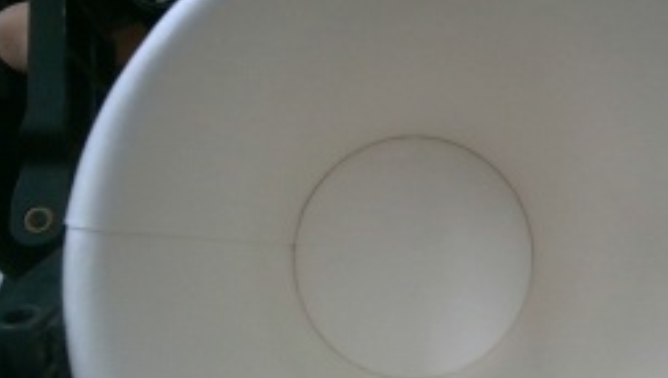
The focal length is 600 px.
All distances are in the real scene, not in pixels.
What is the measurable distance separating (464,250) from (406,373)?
23mm

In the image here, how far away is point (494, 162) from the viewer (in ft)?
0.34

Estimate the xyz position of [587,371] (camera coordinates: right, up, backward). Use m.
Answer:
(0.038, -0.028, -0.086)

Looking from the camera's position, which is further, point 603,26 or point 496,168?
point 496,168

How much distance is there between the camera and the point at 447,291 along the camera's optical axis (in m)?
0.10

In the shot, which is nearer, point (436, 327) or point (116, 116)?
point (116, 116)

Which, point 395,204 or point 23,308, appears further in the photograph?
point 395,204

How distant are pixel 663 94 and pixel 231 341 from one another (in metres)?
0.06

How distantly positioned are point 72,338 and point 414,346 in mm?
60

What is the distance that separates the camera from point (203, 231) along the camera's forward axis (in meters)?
0.08

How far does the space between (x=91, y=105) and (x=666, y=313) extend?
0.360ft

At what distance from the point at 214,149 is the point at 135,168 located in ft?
0.04

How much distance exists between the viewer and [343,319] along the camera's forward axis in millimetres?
104

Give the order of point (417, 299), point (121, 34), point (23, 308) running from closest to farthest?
point (23, 308) < point (417, 299) < point (121, 34)

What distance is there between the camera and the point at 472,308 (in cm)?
10.3

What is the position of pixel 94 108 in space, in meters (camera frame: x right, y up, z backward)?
(-0.047, 0.016, -0.125)

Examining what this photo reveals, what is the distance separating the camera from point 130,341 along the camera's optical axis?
0.210ft

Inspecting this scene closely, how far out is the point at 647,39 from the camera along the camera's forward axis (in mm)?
65

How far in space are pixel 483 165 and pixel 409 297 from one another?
26mm

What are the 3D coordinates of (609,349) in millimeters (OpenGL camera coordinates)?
(41, -24, -84)

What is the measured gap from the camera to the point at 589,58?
0.07 metres

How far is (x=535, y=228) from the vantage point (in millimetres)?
101

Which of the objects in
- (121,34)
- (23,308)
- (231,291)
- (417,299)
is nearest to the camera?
(23,308)
